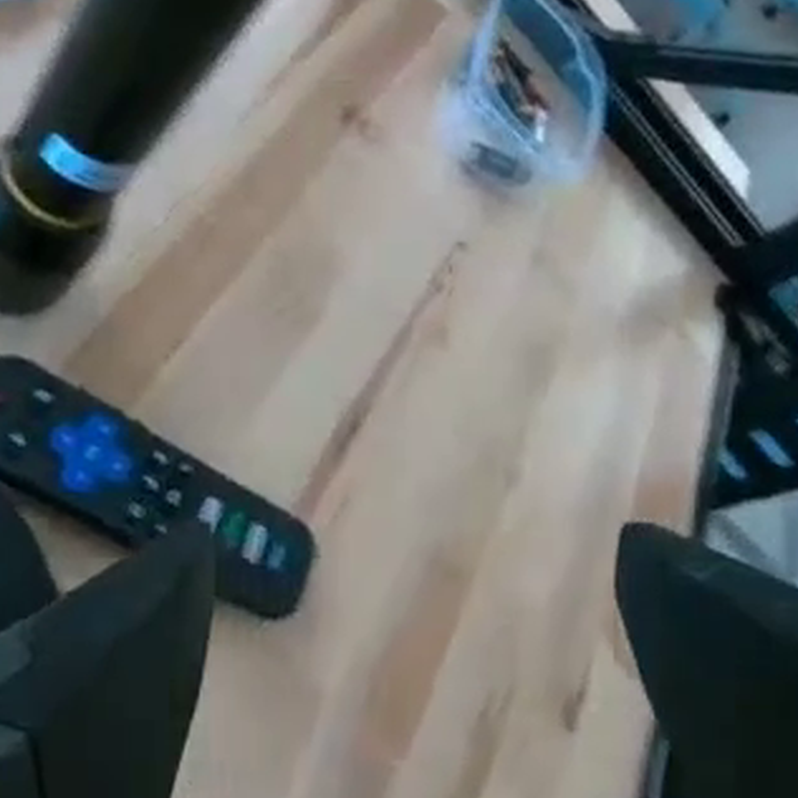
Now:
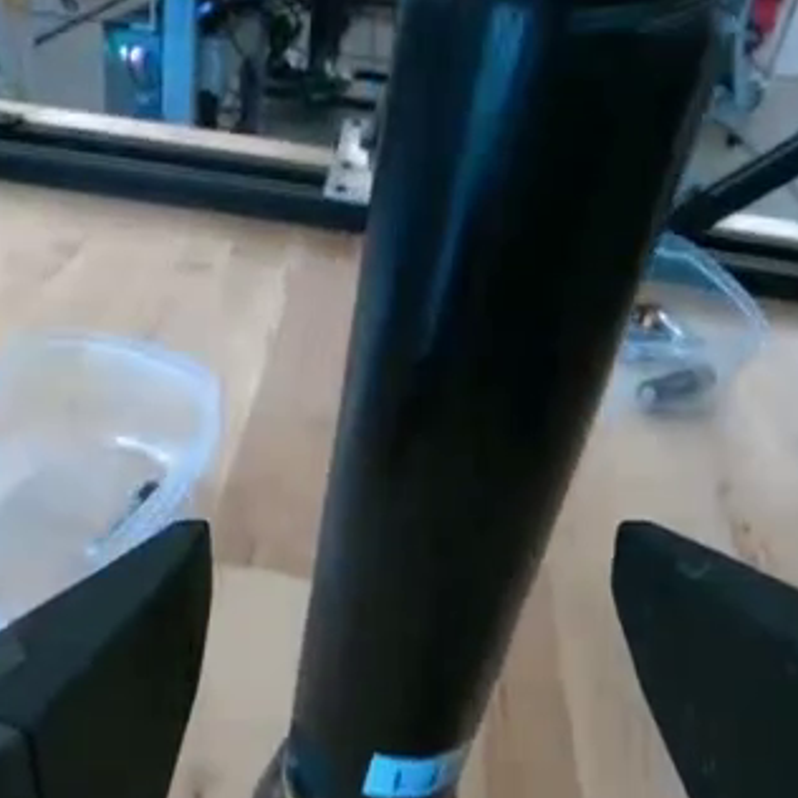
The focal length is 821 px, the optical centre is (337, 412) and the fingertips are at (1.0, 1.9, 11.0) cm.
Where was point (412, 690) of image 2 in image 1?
[98, 109]
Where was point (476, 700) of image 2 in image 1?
[144, 142]
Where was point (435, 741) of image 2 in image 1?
[100, 148]
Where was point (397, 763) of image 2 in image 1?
[66, 147]
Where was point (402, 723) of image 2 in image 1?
[91, 125]
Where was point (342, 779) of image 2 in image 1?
[38, 140]
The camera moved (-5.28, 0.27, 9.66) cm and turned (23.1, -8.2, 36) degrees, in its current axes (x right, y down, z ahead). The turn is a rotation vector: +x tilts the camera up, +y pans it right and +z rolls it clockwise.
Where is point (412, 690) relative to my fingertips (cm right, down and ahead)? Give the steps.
Match in image 1: (98, 109)
Lens distortion: small
With the camera's turn undone = (98, 109) rotated by (-23.1, 8.2, -36) degrees = (196, 586)
Disparity in x = 196 − 412 = -216 px
Pixels from centre = 196 − 337 = -141 px
Depth = (focal length × move right − pixels from centre × move ahead) / disparity = (821 × (-5.28) − (-141) × 9.66) / (-216) = (-4334.88 − (-1362.06)) / (-216) = -2972.82 / (-216) = 13.8 cm
Right of the camera = (x − centre x) × depth / focal length = (412 − 337) × 13.8 / 821 = 1.3 cm
Down from the camera = (y − centre y) × depth / focal length = (690 − 412) × 13.8 / 821 = 4.7 cm
Offset = (right, down, depth) − fingertips = (1.3, 4.7, 13.8) − (1.0, 1.9, 11.0) = (0.3, 2.8, 2.8) cm
Is that point where the fingertips would close? no
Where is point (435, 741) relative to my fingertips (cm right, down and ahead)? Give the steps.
Match in image 1: (100, 148)
Lens distortion: small
With the camera's turn undone = (100, 148) rotated by (-23.1, 8.2, -36) degrees = (215, 615)
Disparity in x = 215 − 435 = -220 px
Pixels from centre = 215 − 337 = -122 px
Depth = (focal length × move right − pixels from centre × move ahead) / disparity = (821 × (-5.28) − (-122) × 9.66) / (-220) = (-4334.88 − (-1178.52)) / (-220) = -3156.36 / (-220) = 14.3 cm
Right of the camera = (x − centre x) × depth / focal length = (435 − 337) × 14.3 / 821 = 1.7 cm
Down from the camera = (y − centre y) × depth / focal length = (741 − 412) × 14.3 / 821 = 5.7 cm
Offset = (right, down, depth) − fingertips = (1.7, 5.7, 14.3) − (1.0, 1.9, 11.0) = (0.7, 3.8, 3.3) cm
Is that point where the fingertips would close? no
